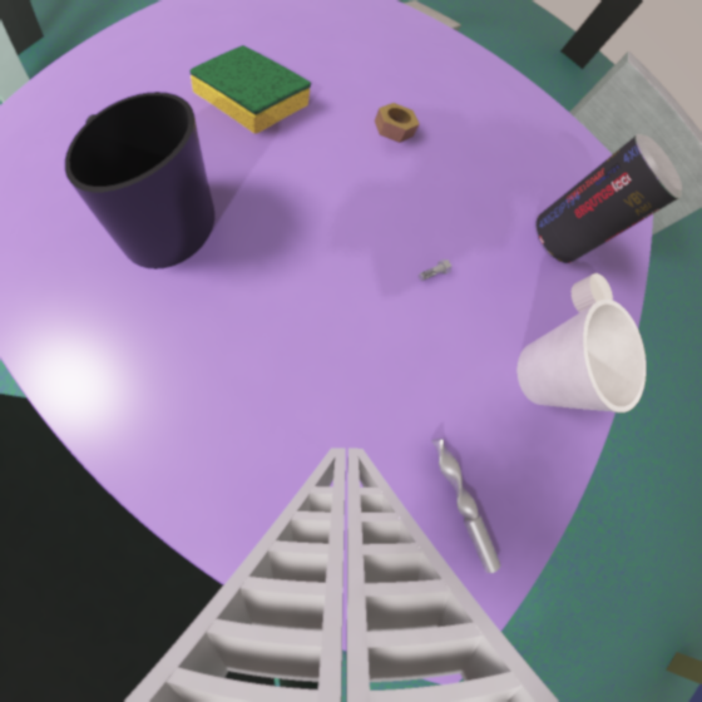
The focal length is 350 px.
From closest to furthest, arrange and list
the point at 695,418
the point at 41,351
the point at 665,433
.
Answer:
the point at 41,351 → the point at 665,433 → the point at 695,418

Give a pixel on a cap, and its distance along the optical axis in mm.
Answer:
(591, 292), 244 mm

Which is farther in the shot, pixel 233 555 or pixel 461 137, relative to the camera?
pixel 461 137

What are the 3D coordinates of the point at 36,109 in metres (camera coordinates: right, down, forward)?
(-0.329, -0.253, 0.198)

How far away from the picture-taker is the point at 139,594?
38.1cm

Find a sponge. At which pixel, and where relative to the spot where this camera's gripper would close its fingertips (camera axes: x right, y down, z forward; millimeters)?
(250, 88), offset (-77, -237, 105)

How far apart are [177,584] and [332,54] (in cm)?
81.4

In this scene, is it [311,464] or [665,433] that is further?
[665,433]

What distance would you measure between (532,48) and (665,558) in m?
3.164

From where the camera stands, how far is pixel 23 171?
0.187 meters

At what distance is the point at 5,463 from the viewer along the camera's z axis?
13.92 inches

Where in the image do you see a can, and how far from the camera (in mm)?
(609, 201), 187 mm

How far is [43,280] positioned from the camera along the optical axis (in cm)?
18.0

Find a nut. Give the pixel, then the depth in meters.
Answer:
[394, 128], 0.246 meters

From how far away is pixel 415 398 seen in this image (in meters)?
0.218

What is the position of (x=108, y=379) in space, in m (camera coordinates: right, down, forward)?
(-0.149, 0.017, 0.181)

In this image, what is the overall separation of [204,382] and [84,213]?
0.165 meters

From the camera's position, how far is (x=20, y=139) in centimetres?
19.0

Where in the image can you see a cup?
(568, 367)

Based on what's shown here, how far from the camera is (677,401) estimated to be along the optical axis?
3.770ft

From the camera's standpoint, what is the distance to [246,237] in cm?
21.6

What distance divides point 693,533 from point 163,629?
2.315 metres

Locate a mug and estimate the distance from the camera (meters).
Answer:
(157, 199), 0.140 meters
